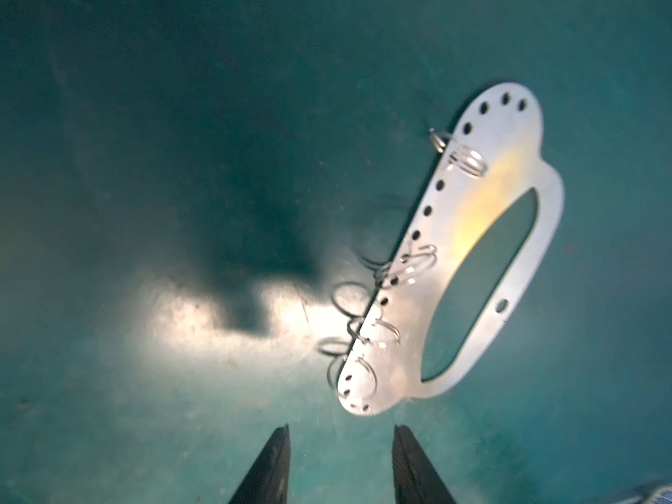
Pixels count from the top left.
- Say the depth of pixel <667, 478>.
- 35.4 centimeters
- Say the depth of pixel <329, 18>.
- 8.9 centimeters
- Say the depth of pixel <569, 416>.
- 21.4 centimeters
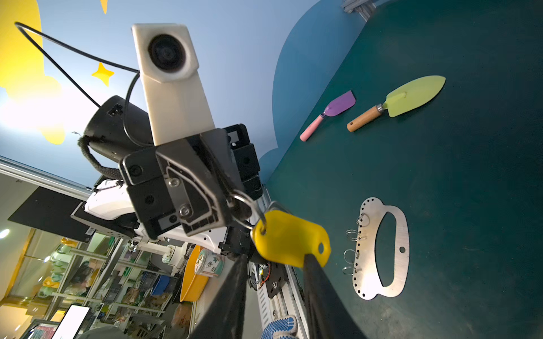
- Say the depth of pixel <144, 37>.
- 11.0 centimeters
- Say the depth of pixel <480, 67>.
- 29.5 centimeters
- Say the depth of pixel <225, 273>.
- 71.5 centimeters
